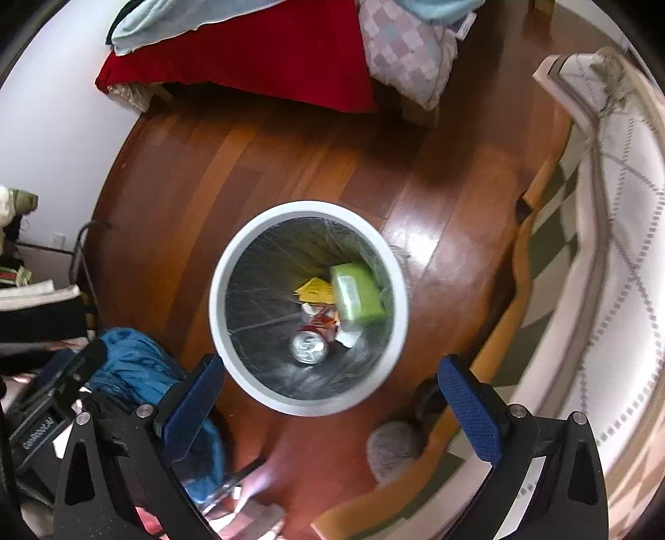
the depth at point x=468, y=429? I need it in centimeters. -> Somewhere near 7 centimeters.
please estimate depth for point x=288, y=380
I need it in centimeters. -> It's about 33 centimeters away.
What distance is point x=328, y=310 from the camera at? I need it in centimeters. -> Looks like 48 centimeters.
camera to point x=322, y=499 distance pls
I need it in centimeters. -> Depth: 50 centimeters.
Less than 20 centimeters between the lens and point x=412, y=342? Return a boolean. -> false
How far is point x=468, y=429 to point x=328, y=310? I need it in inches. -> approx 16 inches
